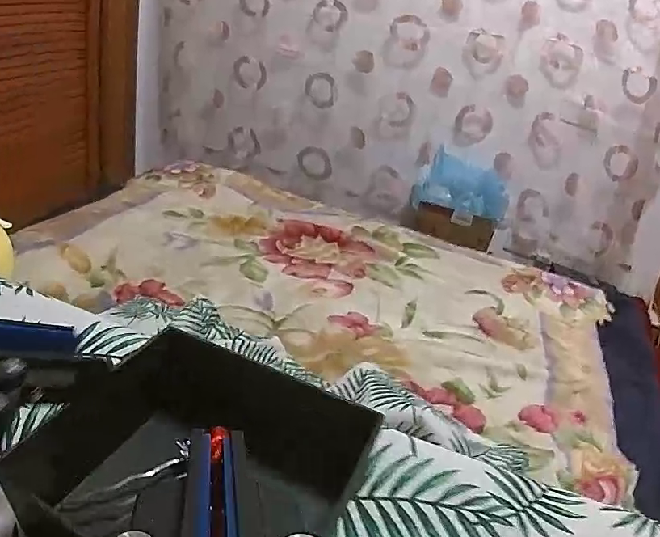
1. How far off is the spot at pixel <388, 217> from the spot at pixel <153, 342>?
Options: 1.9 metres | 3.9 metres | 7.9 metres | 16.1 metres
1.9 metres
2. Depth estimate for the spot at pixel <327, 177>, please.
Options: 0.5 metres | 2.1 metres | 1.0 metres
2.1 metres
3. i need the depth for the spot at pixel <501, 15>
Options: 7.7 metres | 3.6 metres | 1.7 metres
1.7 metres
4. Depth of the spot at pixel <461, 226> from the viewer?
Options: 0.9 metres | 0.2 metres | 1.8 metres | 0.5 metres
1.8 metres
